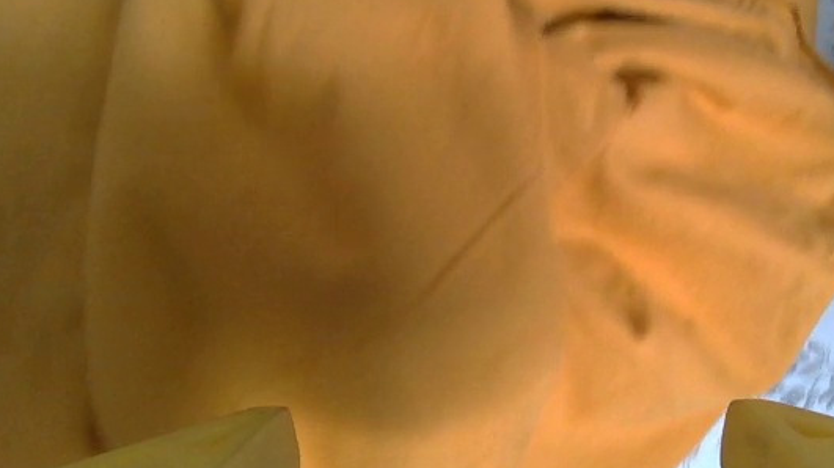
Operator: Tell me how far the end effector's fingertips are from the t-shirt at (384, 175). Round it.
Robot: 7 cm.
